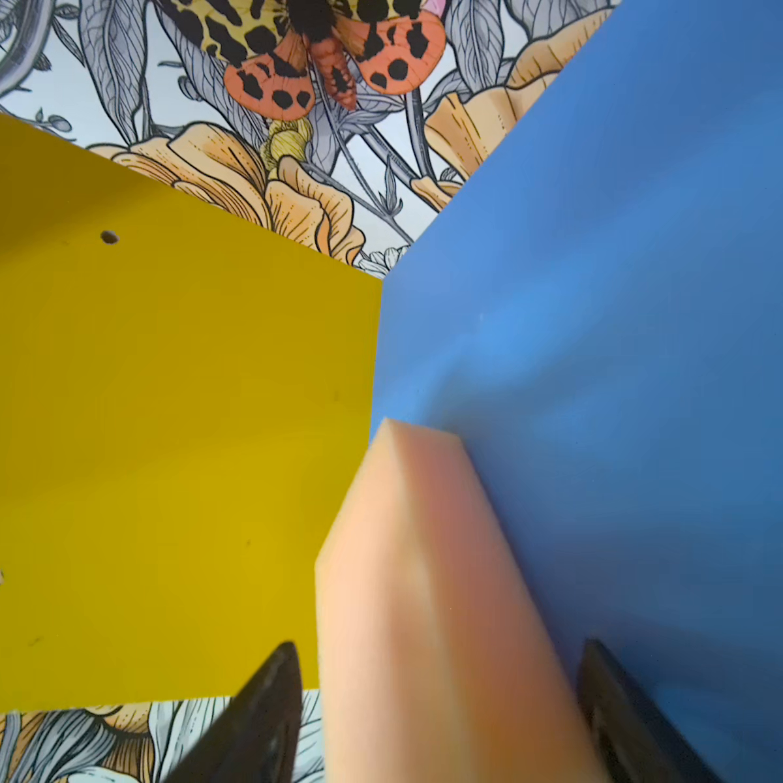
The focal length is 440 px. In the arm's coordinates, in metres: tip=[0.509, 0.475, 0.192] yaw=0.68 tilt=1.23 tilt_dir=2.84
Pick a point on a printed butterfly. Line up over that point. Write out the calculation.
Printed butterfly: pixel (265, 36)
Going straight down, the gripper lands at: (538, 660)
Error right in the picture ≈ -0.082 m
Error up in the picture ≈ 0.294 m
Picture right, in the arm's axes = (cos(yaw), sin(yaw)) = (cos(0.68), sin(0.68)) = (0.778, 0.629)
Picture up, in the arm's axes = (-sin(yaw), cos(yaw)) = (-0.629, 0.778)
Move = error right × picture right + error up × picture up = -0.082 × (0.778, 0.629) + 0.294 × (-0.629, 0.778) = (-0.249, 0.177) m
Target = tip + move = (0.509, 0.475) + (-0.249, 0.177) = (0.260, 0.652) m
Length of the move = √((-0.249)² + 0.177²) = 0.305 m
Lined up already (within 0.02 m)? 0.305 ≥ 0.02, so no
